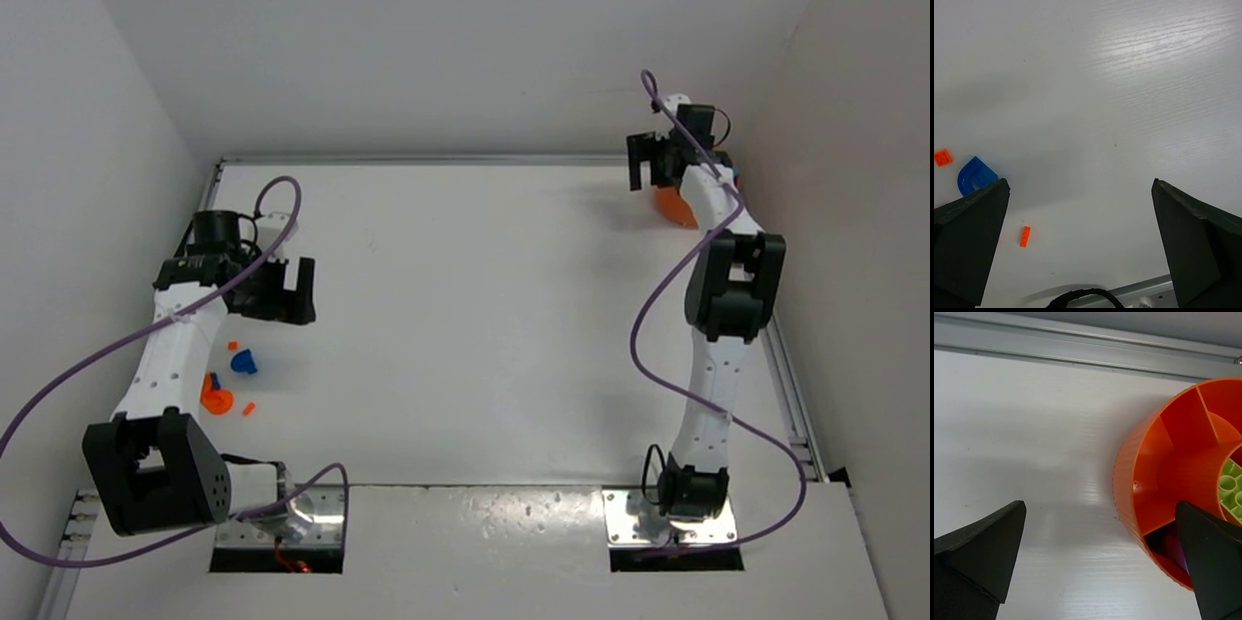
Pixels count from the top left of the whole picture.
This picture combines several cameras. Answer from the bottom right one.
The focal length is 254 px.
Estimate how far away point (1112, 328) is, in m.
0.282
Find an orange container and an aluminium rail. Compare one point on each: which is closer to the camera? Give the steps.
Orange container: pixel (1150, 472), depth ≈ 23.4 cm
Aluminium rail: pixel (1086, 344), depth ≈ 26.8 cm
Compare the depths: 23.4 < 26.8
Closer: orange container
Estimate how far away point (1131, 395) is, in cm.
25.5
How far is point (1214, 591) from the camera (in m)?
0.098
